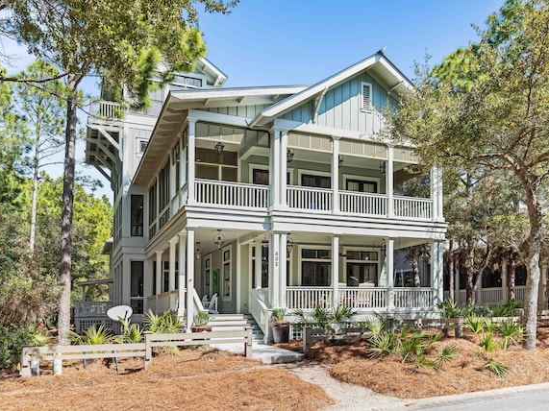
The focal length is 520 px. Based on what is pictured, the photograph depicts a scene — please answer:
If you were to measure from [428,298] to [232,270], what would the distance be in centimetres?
698

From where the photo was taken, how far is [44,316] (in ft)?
44.8

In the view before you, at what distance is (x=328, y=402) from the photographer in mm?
8485

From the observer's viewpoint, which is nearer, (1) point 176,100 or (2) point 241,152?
(1) point 176,100

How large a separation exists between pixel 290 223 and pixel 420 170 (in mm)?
4175

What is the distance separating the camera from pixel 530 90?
11.0 m

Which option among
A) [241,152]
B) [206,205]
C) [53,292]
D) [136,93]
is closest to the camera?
[136,93]

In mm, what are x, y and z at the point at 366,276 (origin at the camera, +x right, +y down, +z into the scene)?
(3727, 2852, 21142)

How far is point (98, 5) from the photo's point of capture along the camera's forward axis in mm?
8430

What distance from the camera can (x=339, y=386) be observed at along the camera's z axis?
9670 millimetres

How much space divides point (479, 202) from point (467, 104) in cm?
969

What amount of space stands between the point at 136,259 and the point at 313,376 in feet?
48.5

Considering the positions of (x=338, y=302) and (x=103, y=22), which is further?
(x=338, y=302)

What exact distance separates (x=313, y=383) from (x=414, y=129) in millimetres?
6497

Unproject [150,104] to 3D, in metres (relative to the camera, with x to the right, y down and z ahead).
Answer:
(-2.54, -2.08, 10.76)

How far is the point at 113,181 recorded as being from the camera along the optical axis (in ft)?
93.5

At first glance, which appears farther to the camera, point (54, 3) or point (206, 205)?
point (206, 205)

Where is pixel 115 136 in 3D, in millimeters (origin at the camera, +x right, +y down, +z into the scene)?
(-7405, -3210, 24547)

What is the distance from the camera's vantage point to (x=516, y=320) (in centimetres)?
1354

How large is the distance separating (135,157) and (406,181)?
12196 mm

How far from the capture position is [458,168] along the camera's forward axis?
14.7 metres

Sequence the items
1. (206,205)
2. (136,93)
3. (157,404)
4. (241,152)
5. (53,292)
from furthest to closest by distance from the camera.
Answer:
(241,152)
(206,205)
(53,292)
(136,93)
(157,404)

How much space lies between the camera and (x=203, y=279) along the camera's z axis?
75.6ft
